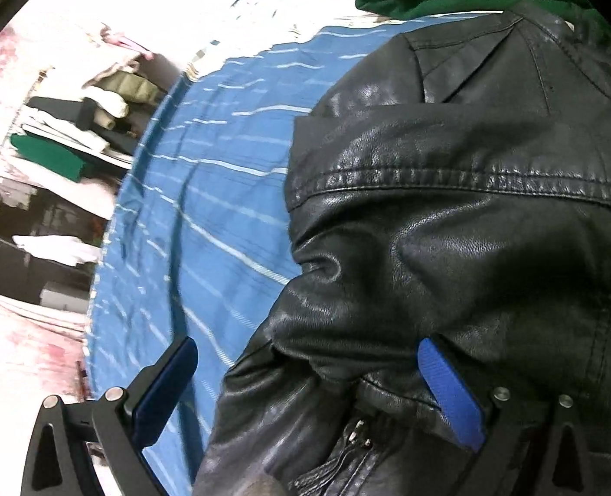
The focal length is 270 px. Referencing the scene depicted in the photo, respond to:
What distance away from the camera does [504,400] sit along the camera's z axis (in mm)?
48

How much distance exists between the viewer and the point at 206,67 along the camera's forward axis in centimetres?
44.4

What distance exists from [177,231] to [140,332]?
0.14m

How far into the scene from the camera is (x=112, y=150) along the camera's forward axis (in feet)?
3.75

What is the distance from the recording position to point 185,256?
24.4cm

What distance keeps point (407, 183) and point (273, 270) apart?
110 millimetres

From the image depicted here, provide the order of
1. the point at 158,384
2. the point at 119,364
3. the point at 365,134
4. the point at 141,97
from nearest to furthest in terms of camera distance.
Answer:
1. the point at 158,384
2. the point at 365,134
3. the point at 119,364
4. the point at 141,97

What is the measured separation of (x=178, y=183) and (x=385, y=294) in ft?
1.03

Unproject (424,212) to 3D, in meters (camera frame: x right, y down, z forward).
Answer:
(0.042, -0.013, 0.087)

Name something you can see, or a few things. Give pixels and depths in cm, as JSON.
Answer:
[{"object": "black leather jacket", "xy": [457, 233], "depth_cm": 7.7}]

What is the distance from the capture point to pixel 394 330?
9.4 centimetres

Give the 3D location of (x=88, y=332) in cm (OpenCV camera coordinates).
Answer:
(-52.3, 19.7, 45.8)

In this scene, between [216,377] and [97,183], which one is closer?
[216,377]

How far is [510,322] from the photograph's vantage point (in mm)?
69

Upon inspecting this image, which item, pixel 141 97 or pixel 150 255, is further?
pixel 141 97

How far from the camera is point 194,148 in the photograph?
32.2 cm

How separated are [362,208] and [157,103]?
1667 millimetres

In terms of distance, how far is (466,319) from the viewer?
79mm
